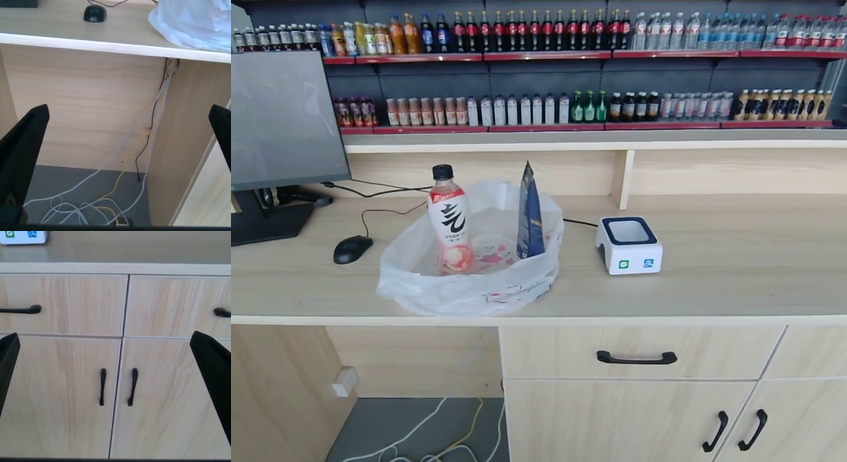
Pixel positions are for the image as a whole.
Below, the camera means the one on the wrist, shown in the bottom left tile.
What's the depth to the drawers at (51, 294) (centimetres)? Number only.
34.7
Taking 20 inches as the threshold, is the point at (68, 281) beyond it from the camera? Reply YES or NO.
NO
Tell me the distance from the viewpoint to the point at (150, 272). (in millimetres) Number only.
337
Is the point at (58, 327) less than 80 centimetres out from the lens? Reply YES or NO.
YES
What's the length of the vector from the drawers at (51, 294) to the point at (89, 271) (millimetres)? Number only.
74
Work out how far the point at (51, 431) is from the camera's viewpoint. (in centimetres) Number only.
66.0
